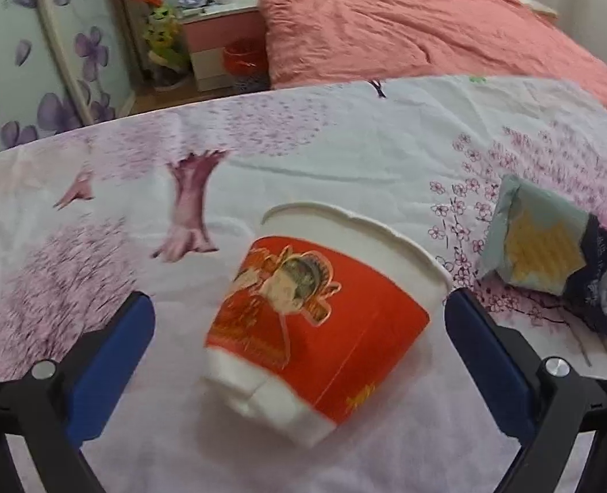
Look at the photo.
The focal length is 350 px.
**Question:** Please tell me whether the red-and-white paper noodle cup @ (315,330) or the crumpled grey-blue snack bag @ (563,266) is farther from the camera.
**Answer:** The crumpled grey-blue snack bag.

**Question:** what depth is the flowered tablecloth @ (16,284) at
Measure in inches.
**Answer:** Approx. 6.8 in.

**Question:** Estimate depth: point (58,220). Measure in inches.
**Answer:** Approx. 8.1 in.

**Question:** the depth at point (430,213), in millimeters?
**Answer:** Approx. 190 mm.

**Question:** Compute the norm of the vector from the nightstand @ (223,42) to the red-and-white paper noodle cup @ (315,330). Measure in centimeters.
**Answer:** Approx. 173.1 cm.

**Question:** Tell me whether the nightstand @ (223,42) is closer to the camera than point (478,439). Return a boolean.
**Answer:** False

